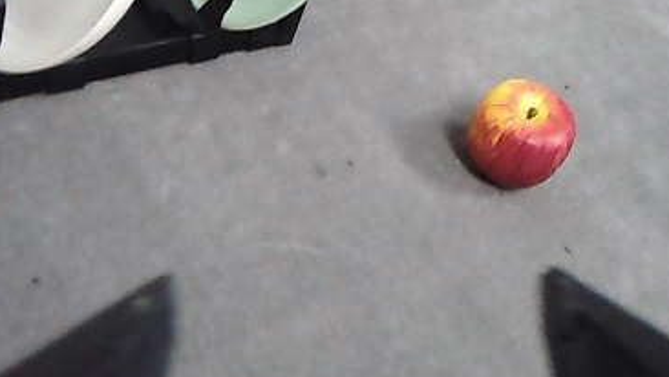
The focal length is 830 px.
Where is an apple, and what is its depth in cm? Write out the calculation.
Location: (521, 130)
Opposite edges: (482, 171), (558, 95)
Size in pixels = sqrt((558 - 482)^2 + (171 - 95)^2) = 107 px
Physical size ≈ 7.5 cm
Distance from the camera = focal length * physical size / size in pixels = 830 * 7.5 / 107 = 58.2 cm
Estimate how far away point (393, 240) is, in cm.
53.5
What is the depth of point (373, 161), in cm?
57.8
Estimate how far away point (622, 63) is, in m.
0.774
